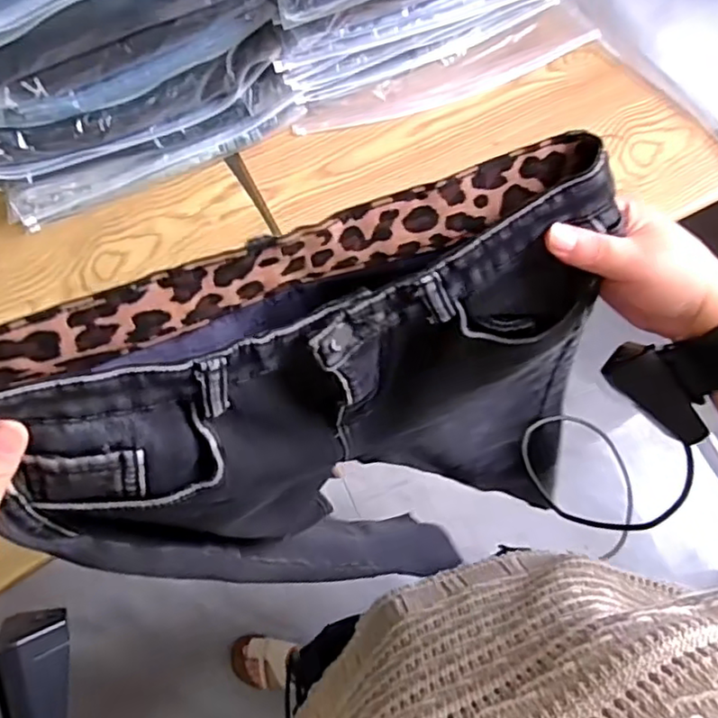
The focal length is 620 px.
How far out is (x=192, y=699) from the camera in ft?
4.221

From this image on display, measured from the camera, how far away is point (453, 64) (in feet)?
2.823

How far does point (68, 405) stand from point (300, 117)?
0.659m

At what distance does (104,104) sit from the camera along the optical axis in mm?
745

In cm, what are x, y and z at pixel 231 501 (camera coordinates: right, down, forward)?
(-7.4, 8.4, 37.5)

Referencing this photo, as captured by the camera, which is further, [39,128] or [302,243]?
[39,128]

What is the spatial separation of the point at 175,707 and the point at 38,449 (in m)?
1.196

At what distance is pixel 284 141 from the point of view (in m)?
0.845

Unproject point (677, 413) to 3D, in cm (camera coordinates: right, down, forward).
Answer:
(19.6, 3.3, 36.3)

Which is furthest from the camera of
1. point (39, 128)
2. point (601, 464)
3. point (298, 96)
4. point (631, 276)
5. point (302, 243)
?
point (601, 464)

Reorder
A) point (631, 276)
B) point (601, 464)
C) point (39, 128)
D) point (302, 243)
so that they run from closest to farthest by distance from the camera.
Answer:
point (302, 243), point (631, 276), point (39, 128), point (601, 464)

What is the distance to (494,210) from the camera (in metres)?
0.307

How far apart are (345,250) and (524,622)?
0.222 metres

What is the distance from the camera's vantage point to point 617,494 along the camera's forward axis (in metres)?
1.356

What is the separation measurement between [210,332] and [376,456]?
303mm

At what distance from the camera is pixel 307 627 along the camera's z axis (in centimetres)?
138.3

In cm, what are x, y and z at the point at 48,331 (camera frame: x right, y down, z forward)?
(-12.6, -1.2, 26.6)

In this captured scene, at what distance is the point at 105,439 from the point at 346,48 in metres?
0.634

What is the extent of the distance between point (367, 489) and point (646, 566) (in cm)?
68.6

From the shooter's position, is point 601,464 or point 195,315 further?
point 601,464

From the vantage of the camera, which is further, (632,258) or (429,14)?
(429,14)

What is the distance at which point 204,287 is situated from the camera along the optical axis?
284 millimetres

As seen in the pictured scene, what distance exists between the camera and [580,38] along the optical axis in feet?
2.778
